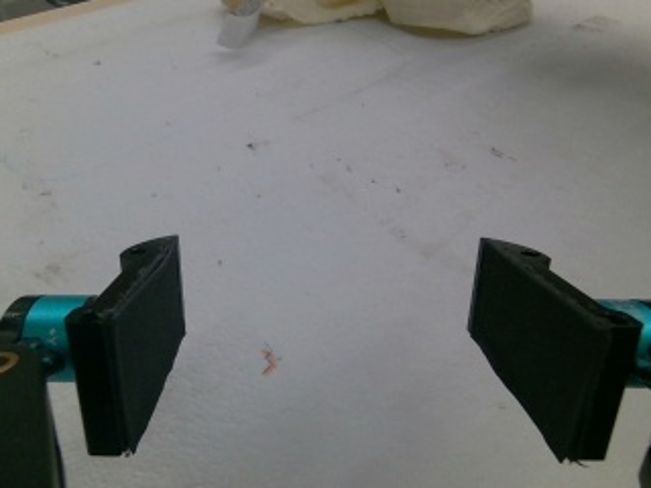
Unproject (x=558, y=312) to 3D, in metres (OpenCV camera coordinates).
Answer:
(0.040, 0.012, 0.080)

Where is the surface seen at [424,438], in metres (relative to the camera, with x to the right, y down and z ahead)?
(0.034, 0.068, 0.158)

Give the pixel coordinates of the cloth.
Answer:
(422, 9)

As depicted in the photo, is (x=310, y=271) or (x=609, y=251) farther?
(x=609, y=251)

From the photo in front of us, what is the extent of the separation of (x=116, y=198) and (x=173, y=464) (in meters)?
0.138

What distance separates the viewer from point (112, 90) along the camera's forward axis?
289 millimetres

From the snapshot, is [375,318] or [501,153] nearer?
[375,318]

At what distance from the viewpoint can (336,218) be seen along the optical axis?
0.740ft

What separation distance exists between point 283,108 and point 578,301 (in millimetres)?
243

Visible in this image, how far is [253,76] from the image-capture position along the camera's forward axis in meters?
0.313

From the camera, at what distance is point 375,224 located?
0.739 feet

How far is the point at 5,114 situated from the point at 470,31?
0.356 metres

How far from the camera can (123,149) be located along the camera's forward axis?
0.248 metres

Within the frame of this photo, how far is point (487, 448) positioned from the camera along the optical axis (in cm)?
15.9

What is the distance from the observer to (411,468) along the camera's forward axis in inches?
5.95

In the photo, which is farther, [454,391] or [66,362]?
[454,391]

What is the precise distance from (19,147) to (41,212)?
63 mm

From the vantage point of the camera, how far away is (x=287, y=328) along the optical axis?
0.595 ft
